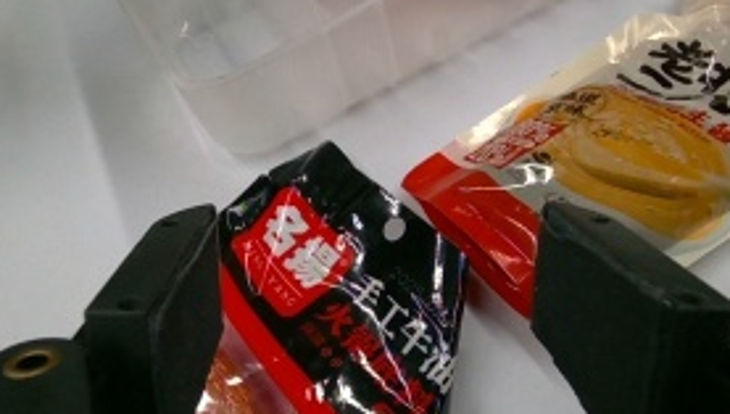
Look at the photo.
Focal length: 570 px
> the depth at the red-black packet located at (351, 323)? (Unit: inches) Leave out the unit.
6.9
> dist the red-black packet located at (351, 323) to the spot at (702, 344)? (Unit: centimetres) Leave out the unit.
11.5
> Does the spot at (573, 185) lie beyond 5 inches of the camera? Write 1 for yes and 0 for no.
1
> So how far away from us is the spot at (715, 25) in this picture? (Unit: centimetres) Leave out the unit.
22.8
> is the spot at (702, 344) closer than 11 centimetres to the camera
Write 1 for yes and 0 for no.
1
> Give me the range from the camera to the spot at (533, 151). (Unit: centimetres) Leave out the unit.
19.9
